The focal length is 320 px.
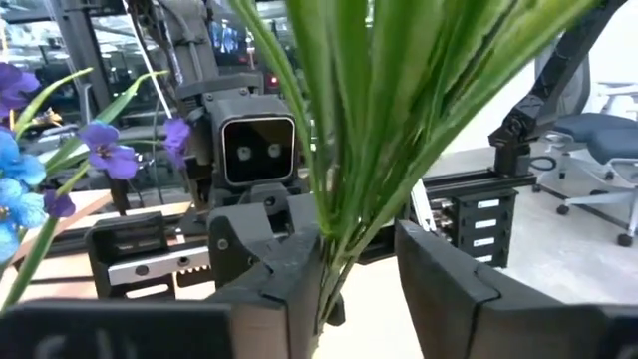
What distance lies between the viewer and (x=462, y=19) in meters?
0.07

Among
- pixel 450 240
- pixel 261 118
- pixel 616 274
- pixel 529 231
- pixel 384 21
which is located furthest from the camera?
pixel 529 231

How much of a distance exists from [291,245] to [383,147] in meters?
0.04

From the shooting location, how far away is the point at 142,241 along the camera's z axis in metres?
0.17

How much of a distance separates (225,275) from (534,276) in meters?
1.84

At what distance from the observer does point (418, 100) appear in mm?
79

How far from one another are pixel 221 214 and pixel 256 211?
0.060 ft

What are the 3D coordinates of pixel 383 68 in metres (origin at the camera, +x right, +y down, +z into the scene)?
(0.014, -0.026, 0.074)

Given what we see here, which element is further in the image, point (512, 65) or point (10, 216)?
point (10, 216)

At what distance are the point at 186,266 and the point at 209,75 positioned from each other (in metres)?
0.22

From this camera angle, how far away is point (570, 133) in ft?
7.03

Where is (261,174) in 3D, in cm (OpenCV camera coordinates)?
(-3.9, -0.6, 21.1)

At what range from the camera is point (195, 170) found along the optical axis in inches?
10.87

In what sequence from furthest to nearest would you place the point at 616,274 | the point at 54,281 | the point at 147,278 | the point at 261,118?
the point at 616,274
the point at 54,281
the point at 261,118
the point at 147,278

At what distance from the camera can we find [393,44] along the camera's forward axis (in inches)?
2.81

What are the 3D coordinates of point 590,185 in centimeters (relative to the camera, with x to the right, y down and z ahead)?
(203.1, 2.3, 241.1)

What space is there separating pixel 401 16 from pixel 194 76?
1.017 ft

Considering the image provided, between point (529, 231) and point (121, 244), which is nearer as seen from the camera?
point (121, 244)

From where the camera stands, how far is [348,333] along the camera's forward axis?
35.7cm

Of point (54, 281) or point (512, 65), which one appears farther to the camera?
point (54, 281)

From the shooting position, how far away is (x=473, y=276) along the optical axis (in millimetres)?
67

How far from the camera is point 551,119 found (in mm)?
597

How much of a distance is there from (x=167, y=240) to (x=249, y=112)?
0.09m
